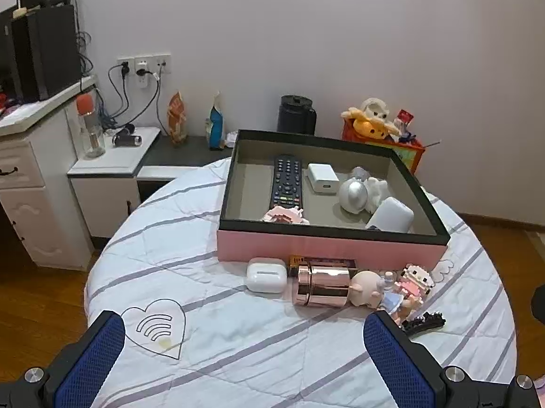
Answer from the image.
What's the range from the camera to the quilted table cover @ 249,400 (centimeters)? The depth is 21.1 centimeters.
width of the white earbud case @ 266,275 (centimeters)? Roughly 4.2 centimeters.
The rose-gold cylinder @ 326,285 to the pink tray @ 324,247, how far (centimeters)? Estimated: 5.4 centimeters.
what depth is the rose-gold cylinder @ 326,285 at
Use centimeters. It's 26.5 centimeters away.
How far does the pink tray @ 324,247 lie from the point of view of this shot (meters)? Looks like 0.307 meters.
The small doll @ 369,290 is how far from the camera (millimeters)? I'd say 271 millimeters.
